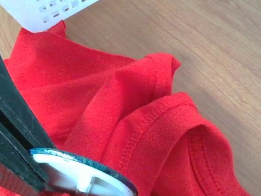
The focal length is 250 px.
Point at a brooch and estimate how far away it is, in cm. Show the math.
Position in the image: (79, 172)
Endpoints: (39, 165), (136, 191)
Size in the image = √((136 - 39)² + (191 - 165)²) = 100 px
Actual size ≈ 3.7 cm
Depth = focal length × actual size / size in the image = 250 × 3.7 / 100 = 9.2 cm
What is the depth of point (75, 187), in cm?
9.4
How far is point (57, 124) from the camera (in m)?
0.185
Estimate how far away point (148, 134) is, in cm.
13.6
